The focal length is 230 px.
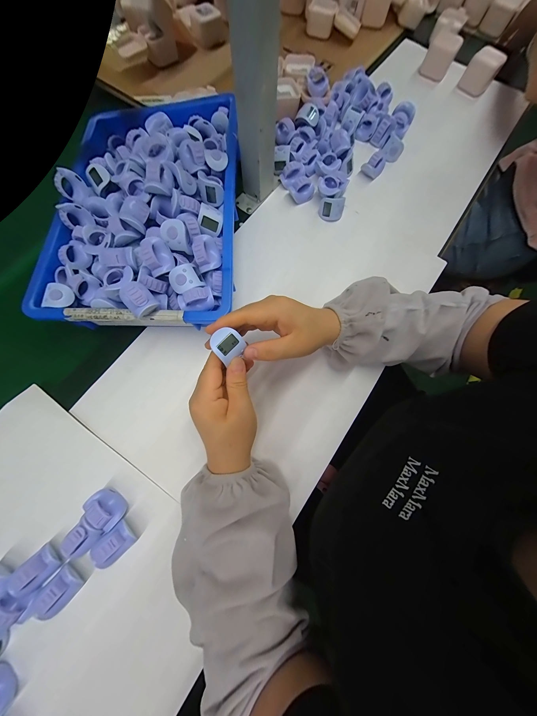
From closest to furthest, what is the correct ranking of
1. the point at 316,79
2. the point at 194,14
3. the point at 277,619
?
the point at 277,619, the point at 316,79, the point at 194,14

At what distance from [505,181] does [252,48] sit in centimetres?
63.3

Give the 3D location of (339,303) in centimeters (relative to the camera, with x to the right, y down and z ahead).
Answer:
(8.4, -6.5, 26.9)

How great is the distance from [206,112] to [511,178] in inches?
25.91

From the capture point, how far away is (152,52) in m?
0.444

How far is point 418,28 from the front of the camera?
1.870 feet

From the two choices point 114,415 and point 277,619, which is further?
point 114,415

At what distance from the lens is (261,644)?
0.189 metres

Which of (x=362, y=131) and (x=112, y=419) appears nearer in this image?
(x=112, y=419)

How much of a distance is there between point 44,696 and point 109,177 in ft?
1.996

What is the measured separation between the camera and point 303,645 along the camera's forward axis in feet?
0.659

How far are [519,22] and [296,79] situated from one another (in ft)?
1.621

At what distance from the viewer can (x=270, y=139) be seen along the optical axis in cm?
32.2

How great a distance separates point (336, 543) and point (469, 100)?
93.6 centimetres

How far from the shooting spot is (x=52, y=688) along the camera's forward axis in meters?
0.240

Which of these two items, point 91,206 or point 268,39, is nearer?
point 268,39

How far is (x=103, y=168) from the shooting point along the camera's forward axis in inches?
12.39

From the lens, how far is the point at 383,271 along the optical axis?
0.863 m

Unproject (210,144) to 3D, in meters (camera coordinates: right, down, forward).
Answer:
(-0.085, -0.312, 0.332)

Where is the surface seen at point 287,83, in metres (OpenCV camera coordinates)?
(0.034, -0.499, 0.412)

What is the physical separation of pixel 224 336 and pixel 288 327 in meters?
0.065

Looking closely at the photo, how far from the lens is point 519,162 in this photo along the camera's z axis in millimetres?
498

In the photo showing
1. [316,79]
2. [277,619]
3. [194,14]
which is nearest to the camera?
[277,619]
